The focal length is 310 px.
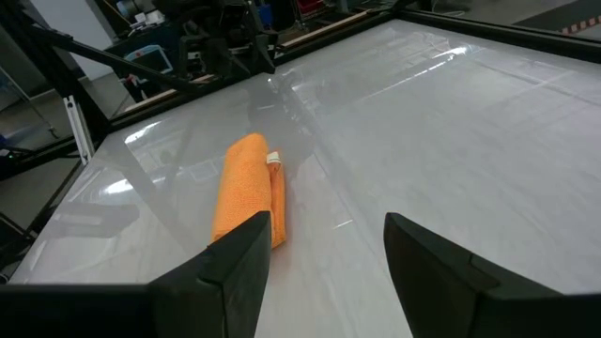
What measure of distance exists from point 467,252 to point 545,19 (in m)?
3.246

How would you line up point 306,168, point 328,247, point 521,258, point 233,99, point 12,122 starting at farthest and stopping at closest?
point 12,122 → point 233,99 → point 306,168 → point 328,247 → point 521,258

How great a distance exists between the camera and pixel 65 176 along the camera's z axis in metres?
0.662

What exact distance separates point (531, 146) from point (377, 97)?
218 millimetres

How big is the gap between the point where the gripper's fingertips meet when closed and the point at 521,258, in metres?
0.173

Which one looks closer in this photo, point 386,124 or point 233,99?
point 386,124

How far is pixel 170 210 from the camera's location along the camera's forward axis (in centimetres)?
38.4

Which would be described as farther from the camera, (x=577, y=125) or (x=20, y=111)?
(x=20, y=111)

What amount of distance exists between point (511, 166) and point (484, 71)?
20.5 cm

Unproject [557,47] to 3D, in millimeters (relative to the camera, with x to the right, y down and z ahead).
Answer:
(326, -156, 383)

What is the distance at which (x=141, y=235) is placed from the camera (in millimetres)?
361

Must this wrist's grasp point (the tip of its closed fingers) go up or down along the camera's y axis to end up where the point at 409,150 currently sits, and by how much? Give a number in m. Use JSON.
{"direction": "up", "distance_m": 0.040}

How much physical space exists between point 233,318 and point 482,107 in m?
0.380

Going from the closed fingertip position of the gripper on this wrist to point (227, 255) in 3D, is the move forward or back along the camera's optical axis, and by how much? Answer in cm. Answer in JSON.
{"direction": "back", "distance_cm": 3.9}

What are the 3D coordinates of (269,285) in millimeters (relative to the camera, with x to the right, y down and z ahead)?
(-26, 96, 250)

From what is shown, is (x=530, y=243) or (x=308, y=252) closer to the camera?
(x=530, y=243)

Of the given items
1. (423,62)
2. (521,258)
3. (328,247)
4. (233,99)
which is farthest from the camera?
(233,99)

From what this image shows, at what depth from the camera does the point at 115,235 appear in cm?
37.8

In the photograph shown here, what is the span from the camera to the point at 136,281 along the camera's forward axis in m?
0.302

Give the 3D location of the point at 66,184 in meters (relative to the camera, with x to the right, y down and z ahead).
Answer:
(-0.445, 0.027, 0.568)

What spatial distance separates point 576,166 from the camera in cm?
24.8

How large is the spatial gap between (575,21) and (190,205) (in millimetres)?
3062

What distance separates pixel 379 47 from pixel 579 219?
1.634ft

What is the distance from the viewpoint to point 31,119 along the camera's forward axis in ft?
10.828

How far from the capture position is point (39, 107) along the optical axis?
344.4 centimetres

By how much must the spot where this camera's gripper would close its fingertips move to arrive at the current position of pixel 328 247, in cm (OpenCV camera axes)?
(1.3, 4.8, 15.3)

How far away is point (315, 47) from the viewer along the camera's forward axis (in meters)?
0.731
